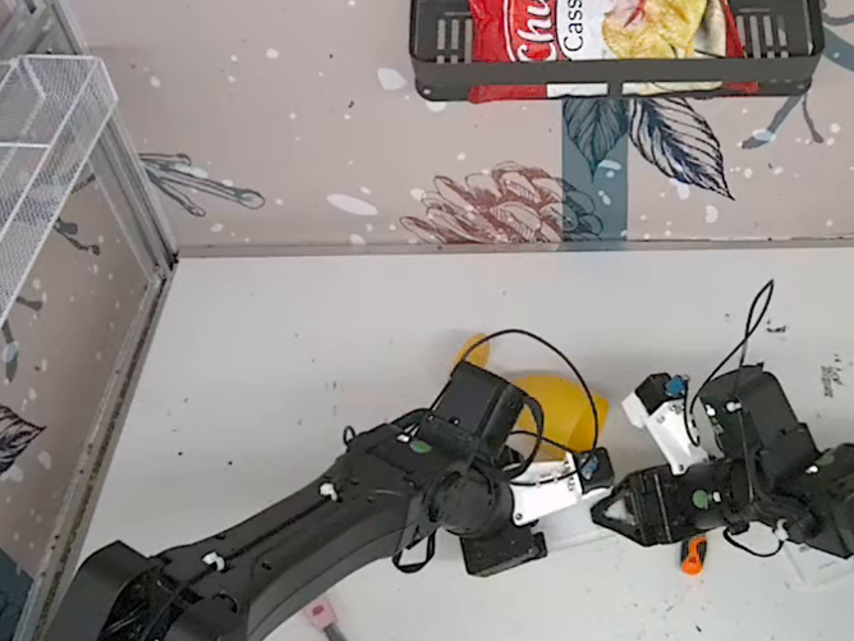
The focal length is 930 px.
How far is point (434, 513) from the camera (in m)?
0.647
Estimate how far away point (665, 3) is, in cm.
88.3
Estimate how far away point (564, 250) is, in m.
1.262
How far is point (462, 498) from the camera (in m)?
0.678
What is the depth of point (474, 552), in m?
0.801
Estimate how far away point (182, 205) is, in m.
1.223
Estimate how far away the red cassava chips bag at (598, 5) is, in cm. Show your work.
Edges: (468, 5), (728, 5)
Real span ≈ 24.8 cm
Apparent span = 728 − 468 = 260 px
Depth = focal length × real span / apparent span = 930 × 24.8 / 260 = 88.7 cm
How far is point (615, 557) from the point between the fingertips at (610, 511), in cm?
7.9
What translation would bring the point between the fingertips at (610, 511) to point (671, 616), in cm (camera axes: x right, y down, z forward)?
6.1, 10.6, 1.6
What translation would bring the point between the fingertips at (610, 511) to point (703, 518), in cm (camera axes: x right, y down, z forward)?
7.5, -1.3, -9.8
